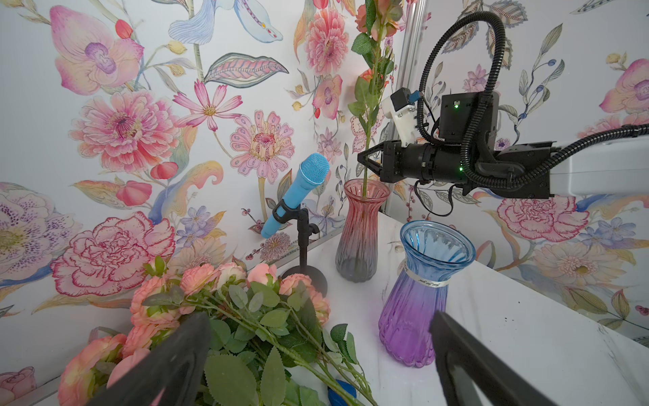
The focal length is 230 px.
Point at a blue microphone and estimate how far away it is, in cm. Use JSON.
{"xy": [314, 168], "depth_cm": 37.3}
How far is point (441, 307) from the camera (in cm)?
34.6
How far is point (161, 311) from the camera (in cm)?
33.4
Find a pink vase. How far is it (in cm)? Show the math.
Position in the image: (357, 246)
Edges: (353, 281), (368, 180)
Apparent size = √((368 - 353)² + (281 - 180)²) = 102 px
Physical size ≈ 22.4 cm
Depth = focal length × physical size / apparent size = 230 × 22.4 / 102 = 50.5 cm
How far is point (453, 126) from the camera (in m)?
0.323
